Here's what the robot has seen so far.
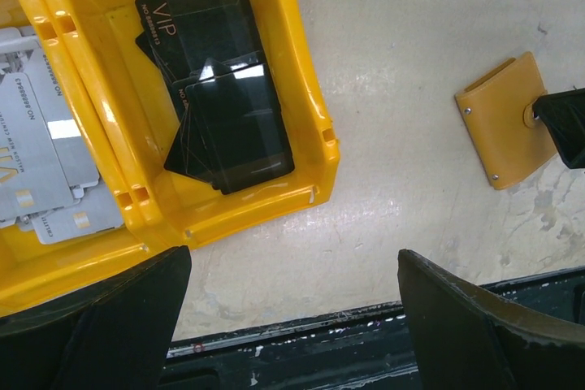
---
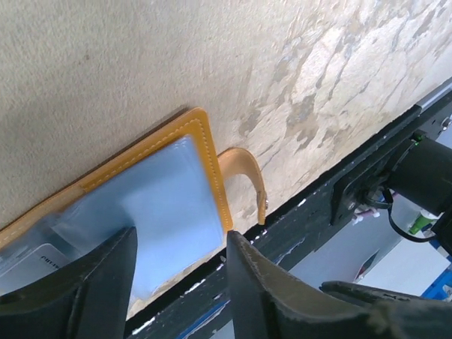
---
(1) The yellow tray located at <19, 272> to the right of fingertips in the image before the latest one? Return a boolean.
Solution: false
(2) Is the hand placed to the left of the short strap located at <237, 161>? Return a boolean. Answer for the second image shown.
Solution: true
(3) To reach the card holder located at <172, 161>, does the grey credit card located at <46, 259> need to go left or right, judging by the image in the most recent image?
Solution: right
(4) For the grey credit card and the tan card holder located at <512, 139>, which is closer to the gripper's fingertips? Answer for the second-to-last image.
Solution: the grey credit card
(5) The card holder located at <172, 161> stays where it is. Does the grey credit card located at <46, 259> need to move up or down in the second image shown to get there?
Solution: up
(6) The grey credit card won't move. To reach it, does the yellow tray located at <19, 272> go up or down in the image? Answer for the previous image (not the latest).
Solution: up
